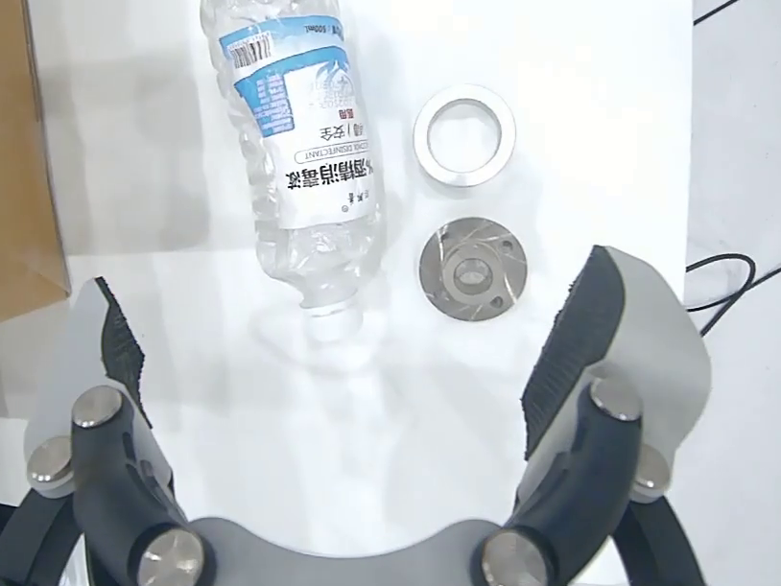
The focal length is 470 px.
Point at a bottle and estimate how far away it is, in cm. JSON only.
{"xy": [272, 24], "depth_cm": 20.1}
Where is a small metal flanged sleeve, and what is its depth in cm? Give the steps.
Pixel: (459, 94)
Endpoints: (464, 84), (464, 187)
Size in pixels = 187 - 84 = 103 px
Real size: about 5.2 cm
Distance = focal length * real size / size in pixels = 470 * 5.2 / 103 = 23.7 cm
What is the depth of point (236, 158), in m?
0.280
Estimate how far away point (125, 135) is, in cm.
29.4
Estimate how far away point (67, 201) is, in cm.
31.2
